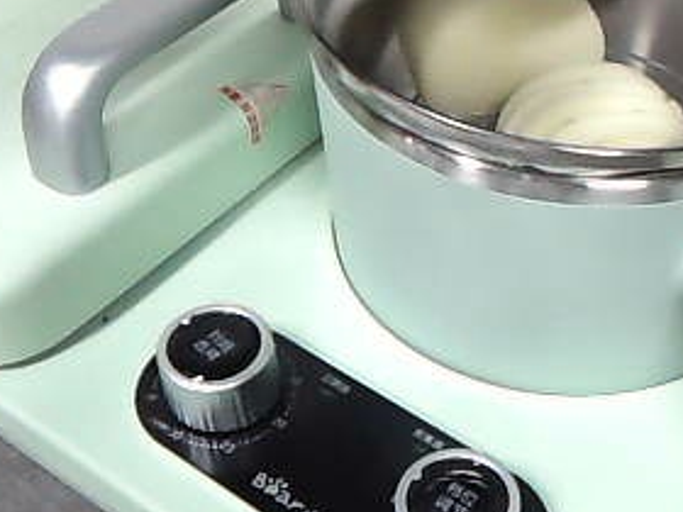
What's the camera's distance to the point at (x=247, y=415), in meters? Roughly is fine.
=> Looks like 0.31 meters.
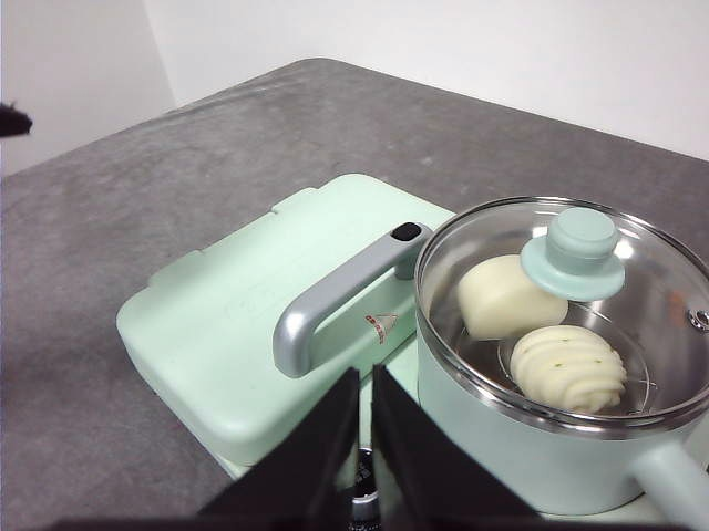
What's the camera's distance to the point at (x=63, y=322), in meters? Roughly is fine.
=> Looks like 0.47 meters.
